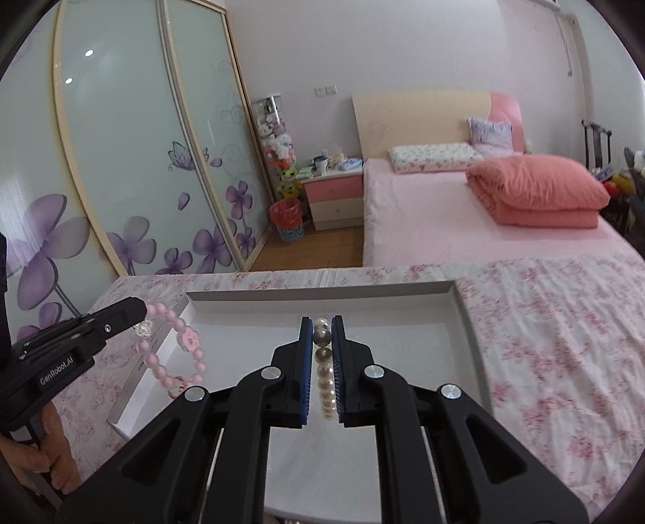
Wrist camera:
Q: Calculate the distance from the spot at <403, 208> to the spot at <478, 380>. (Unit: inches) Answer in a sentence.
A: I get 42 inches.
Q: Depth to the spot at <478, 380>, please. (Unit: inches) Answer in a sentence.
A: It's roughly 6 inches from the lens.
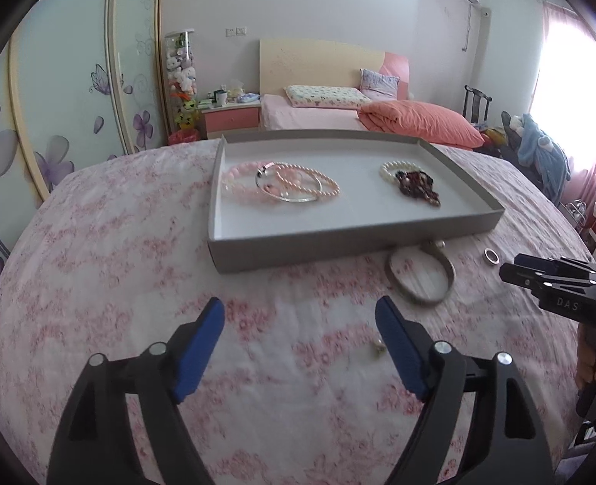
Q: Calculate the distance from the spot at <267, 109> to the spot at <315, 410>. (Unit: inches) Answer in a sentence.
A: I get 69 inches.
Q: Depth to the spot at <315, 410>, please. (Unit: inches) Answer in a sentence.
A: It's roughly 4 inches from the lens.
